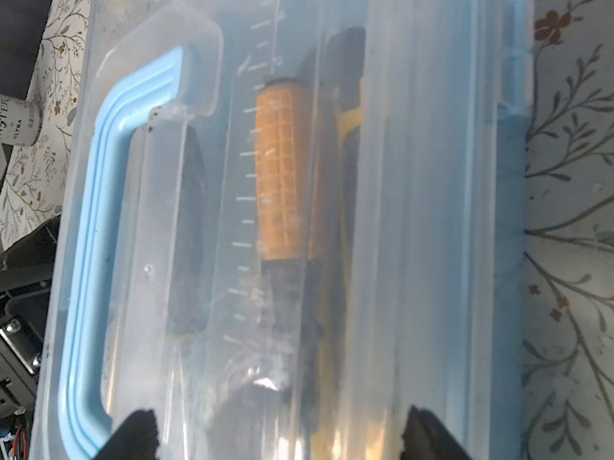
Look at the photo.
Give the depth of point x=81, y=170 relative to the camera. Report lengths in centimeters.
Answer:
16.3 cm
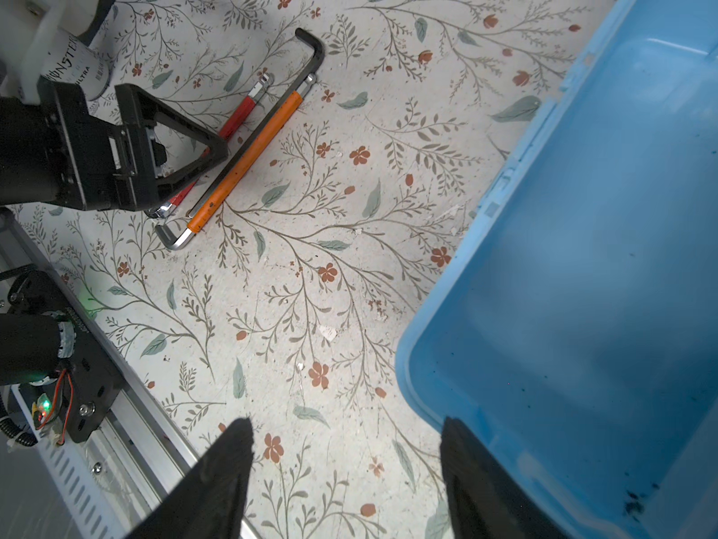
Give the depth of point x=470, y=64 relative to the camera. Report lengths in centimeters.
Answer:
23.8 cm
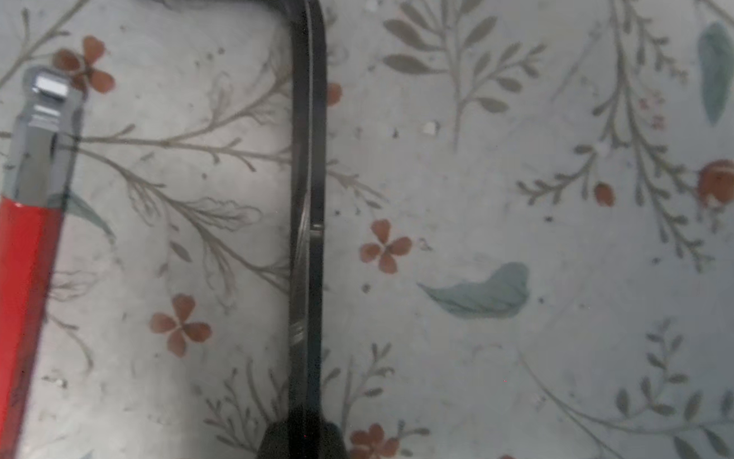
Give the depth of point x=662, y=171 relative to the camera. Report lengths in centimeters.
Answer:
11.1 cm
